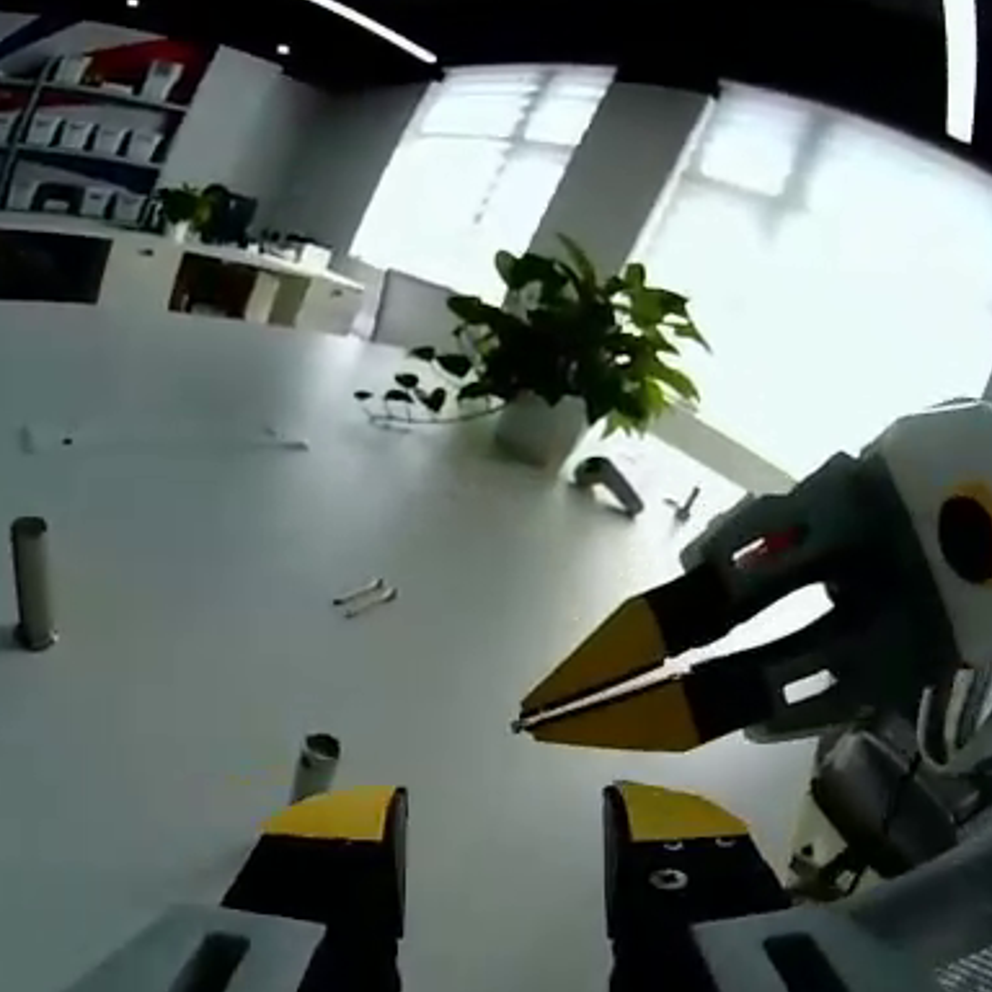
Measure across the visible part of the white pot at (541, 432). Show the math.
Actual span ≈ 12.7 cm
Edges: (501, 414), (577, 439)
Span in the image = sqrt((577 - 501)^2 + (439 - 414)^2) = 80 px
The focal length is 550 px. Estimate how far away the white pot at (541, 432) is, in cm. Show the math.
Depth = focal length * actual span / span in the image = 550 * 12.7 / 80 = 87.3 cm
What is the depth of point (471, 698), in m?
0.324
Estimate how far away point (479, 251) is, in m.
3.041
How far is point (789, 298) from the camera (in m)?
1.979
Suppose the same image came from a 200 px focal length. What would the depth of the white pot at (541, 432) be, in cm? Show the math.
Depth = focal length * actual span / span in the image = 200 * 12.7 / 80 = 31.8 cm
